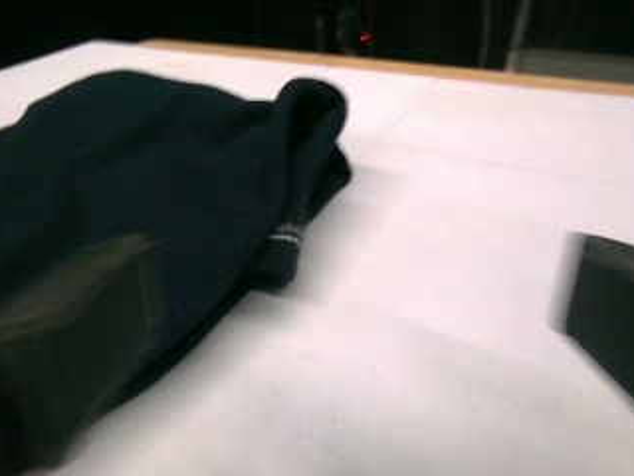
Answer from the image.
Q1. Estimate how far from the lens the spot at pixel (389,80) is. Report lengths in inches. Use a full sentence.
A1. From the lens, the spot at pixel (389,80) is about 16.1 inches away.

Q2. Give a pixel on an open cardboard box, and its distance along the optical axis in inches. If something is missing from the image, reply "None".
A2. None

